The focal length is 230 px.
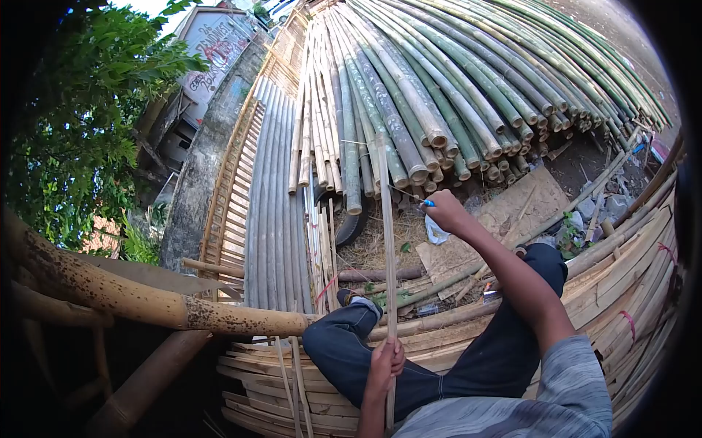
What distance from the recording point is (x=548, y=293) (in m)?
0.253

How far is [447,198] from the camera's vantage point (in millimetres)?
419

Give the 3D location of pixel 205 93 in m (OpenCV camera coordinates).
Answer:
(-4.067, -3.472, 4.557)

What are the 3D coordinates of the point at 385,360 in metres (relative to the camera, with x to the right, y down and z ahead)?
(0.064, 0.265, 0.357)

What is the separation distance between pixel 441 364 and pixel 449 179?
122.1cm

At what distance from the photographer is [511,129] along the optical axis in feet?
3.212

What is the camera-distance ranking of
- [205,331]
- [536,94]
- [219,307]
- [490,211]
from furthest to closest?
[490,211] > [536,94] > [219,307] > [205,331]

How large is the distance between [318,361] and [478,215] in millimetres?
1381

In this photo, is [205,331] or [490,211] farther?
[490,211]

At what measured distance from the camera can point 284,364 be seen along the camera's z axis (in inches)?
30.01

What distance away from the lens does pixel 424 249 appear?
56.90 inches

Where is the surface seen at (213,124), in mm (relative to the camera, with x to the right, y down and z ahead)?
(-3539, -2414, 4641)

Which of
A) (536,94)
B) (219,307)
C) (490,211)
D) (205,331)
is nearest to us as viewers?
(205,331)

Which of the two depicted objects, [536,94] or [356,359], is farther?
[536,94]

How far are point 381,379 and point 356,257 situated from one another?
133.4cm

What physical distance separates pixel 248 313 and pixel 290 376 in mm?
441

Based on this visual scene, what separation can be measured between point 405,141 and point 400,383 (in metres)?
0.995

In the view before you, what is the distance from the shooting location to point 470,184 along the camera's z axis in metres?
1.378

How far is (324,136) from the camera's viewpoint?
1.876m

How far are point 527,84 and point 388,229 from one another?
1267mm

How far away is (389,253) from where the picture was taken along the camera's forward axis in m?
0.410

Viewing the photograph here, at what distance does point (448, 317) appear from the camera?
63.3cm
